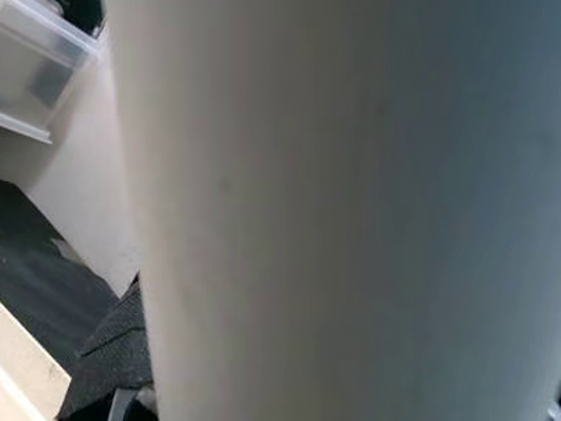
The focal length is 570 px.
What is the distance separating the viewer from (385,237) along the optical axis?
0.042 m

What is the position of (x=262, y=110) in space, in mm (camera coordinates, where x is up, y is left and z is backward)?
(7, 1, -39)

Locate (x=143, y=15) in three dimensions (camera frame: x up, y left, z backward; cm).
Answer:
(1.5, 1.1, -4.2)

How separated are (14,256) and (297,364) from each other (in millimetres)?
597

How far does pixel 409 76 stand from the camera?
0.120 feet

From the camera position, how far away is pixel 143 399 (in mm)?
65

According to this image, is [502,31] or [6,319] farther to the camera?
[6,319]

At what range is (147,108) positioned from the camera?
1.78 inches

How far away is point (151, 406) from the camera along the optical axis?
66mm

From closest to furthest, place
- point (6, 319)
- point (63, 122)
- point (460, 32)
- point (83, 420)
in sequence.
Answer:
point (460, 32)
point (83, 420)
point (6, 319)
point (63, 122)

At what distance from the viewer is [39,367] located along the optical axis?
0.382 metres

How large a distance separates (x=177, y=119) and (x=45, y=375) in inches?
15.26

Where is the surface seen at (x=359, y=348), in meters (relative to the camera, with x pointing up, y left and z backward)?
(-0.011, -0.006, -0.047)

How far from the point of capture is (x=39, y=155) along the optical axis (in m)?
0.737

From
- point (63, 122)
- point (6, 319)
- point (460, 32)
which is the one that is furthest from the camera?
point (63, 122)

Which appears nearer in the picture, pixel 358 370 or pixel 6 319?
pixel 358 370

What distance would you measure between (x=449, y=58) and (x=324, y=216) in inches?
0.54

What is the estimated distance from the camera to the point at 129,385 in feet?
0.215

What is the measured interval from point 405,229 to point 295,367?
0.016 m

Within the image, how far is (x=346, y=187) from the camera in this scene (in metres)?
0.040

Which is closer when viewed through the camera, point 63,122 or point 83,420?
point 83,420
